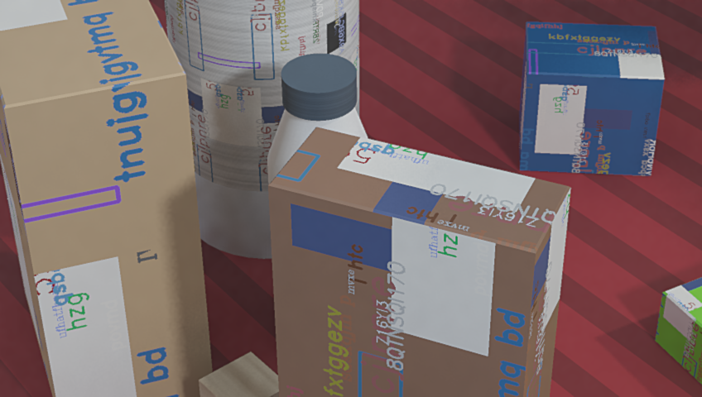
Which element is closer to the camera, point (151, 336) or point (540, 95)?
point (151, 336)

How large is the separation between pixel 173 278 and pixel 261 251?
0.394ft

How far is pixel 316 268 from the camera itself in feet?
1.564

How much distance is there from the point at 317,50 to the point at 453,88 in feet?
0.638

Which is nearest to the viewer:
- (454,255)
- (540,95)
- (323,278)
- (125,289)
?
(454,255)

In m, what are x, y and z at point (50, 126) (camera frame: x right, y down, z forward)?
(-0.107, -0.025, 0.514)

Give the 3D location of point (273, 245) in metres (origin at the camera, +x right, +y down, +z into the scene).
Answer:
(-0.026, 0.016, 0.479)

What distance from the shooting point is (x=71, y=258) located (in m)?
0.549

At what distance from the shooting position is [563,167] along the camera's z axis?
74.3 centimetres

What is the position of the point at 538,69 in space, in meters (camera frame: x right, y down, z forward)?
(0.093, -0.064, 0.714)

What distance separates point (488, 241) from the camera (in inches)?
17.34

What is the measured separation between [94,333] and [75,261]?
1.49 inches

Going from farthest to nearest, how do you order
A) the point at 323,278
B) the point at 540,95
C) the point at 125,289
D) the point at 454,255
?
the point at 540,95
the point at 125,289
the point at 323,278
the point at 454,255

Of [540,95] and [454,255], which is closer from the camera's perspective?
[454,255]

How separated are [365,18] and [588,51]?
0.624ft

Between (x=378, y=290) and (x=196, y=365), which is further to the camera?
(x=196, y=365)

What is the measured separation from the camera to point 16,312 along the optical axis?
66.1 cm

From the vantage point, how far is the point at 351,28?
2.121 feet

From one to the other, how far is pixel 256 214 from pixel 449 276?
23.4 cm

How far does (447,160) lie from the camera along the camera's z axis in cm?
47.4

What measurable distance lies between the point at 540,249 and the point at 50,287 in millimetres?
208

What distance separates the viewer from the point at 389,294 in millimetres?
470

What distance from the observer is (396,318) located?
475 mm
